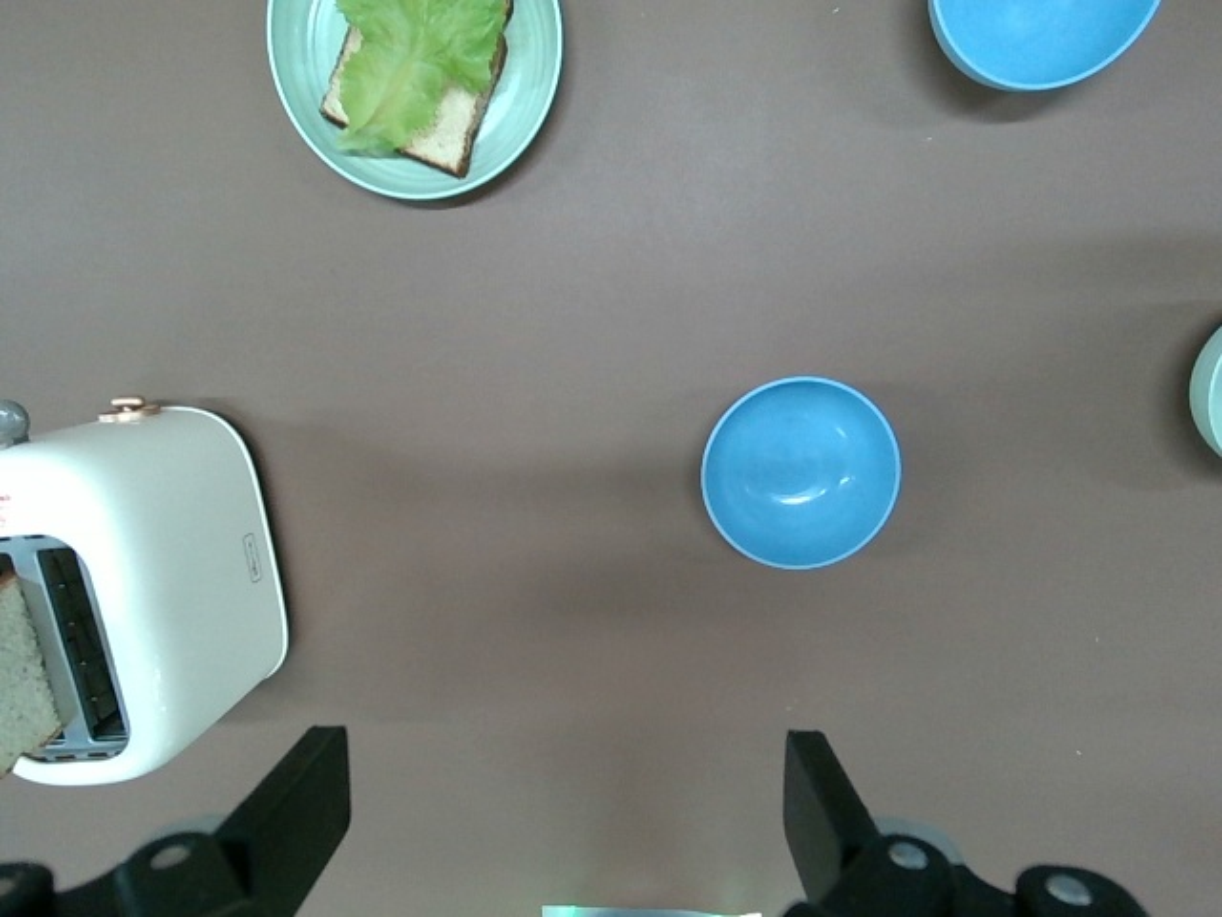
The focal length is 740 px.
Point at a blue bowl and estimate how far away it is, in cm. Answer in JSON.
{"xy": [799, 472], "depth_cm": 54.5}
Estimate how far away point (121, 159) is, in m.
0.537
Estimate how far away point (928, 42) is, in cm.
48.1
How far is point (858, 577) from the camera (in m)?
0.567
